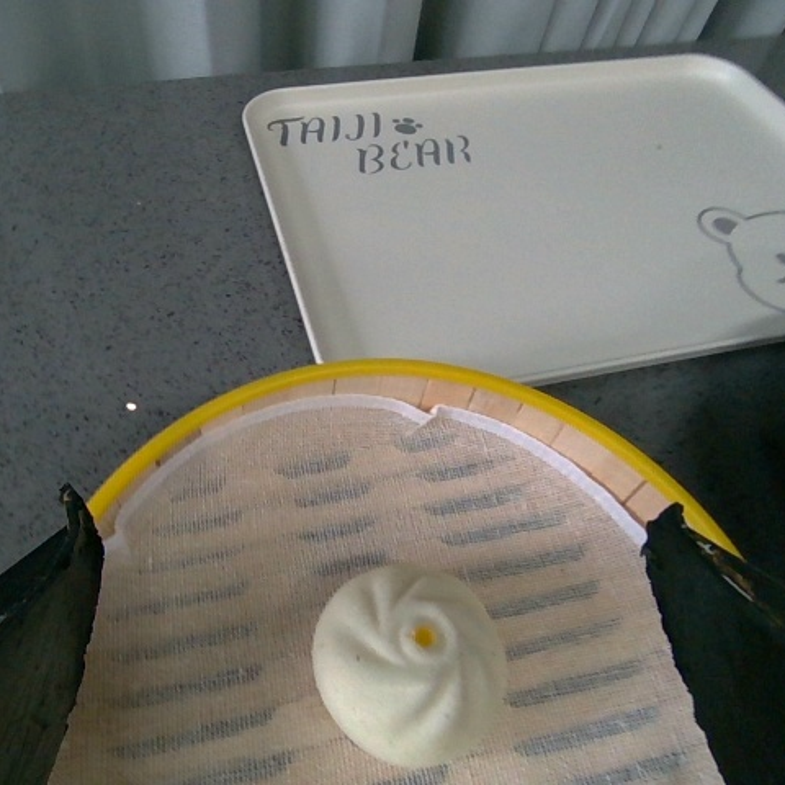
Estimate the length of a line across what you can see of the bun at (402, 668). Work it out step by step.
Physical span ≈ 5.3 cm
Edges: (323, 699), (497, 633)
Span in pixels = √((497 - 323)² + (699 - 633)²) = 186 px
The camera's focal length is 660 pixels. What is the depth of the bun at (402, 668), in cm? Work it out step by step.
Depth = focal length · physical span / span in pixels = 660 · 5.3 / 186 = 18.8 cm
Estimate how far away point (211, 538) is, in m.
0.224
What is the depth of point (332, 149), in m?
0.432
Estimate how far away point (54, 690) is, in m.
0.085
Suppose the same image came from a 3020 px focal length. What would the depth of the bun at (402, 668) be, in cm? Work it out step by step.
Depth = focal length · physical span / span in pixels = 3020 · 5.3 / 186 = 86.1 cm
